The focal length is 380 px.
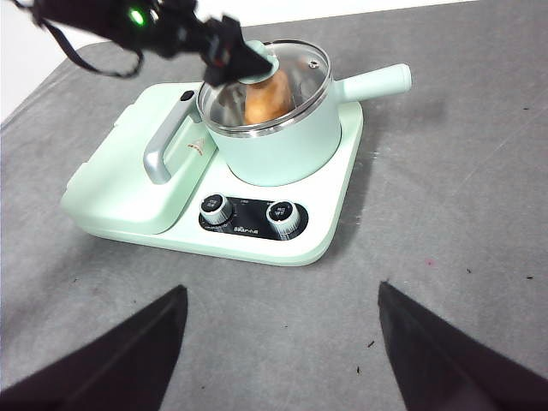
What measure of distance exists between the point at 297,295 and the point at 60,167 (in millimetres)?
528

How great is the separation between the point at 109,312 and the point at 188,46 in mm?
329

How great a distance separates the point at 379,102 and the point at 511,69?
18.5 centimetres

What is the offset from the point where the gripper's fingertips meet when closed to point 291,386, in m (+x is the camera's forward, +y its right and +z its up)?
(0.244, 0.009, -0.143)

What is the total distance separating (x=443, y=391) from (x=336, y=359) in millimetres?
311

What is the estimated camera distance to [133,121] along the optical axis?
56.5 centimetres

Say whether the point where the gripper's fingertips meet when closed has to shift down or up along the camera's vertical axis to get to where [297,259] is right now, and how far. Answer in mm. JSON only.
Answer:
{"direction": "down", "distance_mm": 28}

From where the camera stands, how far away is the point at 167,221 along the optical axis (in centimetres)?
45.1

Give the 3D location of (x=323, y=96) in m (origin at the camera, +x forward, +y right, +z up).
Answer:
(0.401, 0.044, 0.112)

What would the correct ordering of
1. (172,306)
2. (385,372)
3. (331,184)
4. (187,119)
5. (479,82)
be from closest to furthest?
(172,306) < (385,372) < (331,184) < (187,119) < (479,82)

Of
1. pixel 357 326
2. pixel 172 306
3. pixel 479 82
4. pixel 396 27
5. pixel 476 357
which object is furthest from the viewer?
pixel 396 27

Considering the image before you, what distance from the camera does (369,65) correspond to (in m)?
0.643

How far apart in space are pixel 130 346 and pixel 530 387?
7.9 centimetres

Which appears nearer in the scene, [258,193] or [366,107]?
[258,193]

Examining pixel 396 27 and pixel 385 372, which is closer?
pixel 385 372

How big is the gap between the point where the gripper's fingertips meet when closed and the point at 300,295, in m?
0.307

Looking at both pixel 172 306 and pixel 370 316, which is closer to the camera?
pixel 172 306

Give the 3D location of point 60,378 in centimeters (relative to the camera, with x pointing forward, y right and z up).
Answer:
(7.3, -4.2, -3.3)

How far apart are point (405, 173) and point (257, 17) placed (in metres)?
0.541

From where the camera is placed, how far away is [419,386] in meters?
0.093

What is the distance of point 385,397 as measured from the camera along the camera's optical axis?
0.341 metres

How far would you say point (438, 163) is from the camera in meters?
0.483

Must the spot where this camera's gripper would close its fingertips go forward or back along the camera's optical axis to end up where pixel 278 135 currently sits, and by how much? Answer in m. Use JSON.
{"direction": "forward", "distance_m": 0.271}

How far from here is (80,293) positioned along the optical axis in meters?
0.508

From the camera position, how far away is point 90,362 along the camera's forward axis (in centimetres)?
7.8

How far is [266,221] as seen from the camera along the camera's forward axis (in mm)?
424

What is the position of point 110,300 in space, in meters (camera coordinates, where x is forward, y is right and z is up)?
(0.488, -0.215, -0.121)
